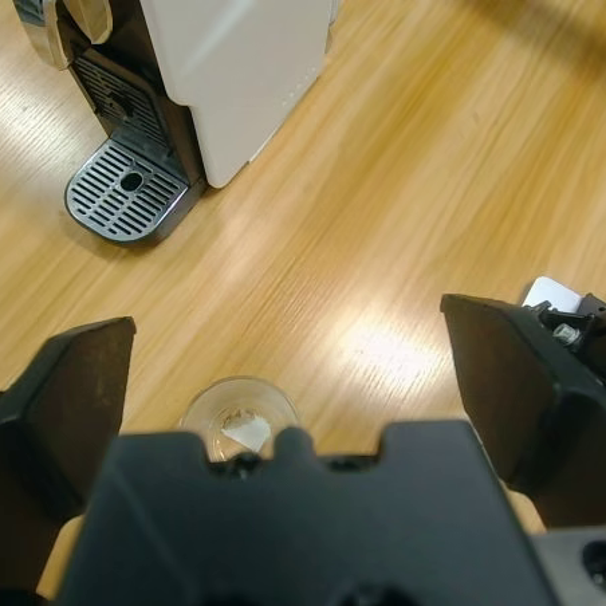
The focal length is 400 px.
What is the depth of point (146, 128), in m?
0.286
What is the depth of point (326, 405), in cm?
31.5
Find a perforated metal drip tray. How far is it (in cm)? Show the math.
Pixel: (119, 195)
Edges: (77, 173), (175, 223)
Span in the image = √((175 − 77)² + (223 − 173)²) = 110 px
Physical span ≈ 8.9 cm
Distance = focal length × physical span / span in the image = 400 × 8.9 / 110 = 32.4 cm
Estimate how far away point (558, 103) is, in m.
0.399
